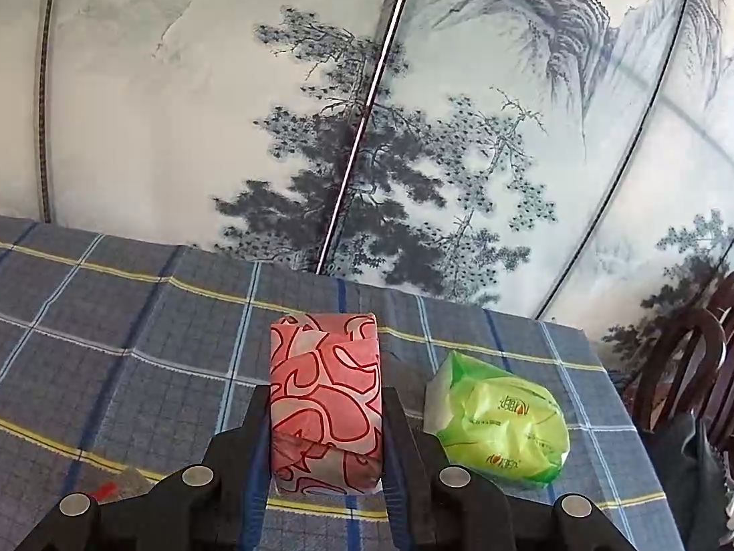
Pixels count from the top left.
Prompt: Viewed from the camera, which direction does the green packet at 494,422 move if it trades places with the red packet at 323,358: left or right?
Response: Left

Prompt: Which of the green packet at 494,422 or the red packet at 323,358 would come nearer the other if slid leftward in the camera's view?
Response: The green packet

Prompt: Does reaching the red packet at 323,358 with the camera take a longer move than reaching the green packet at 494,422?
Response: No

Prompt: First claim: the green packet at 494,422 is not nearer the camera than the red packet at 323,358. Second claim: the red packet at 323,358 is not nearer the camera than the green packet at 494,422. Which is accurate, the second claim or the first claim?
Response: The first claim

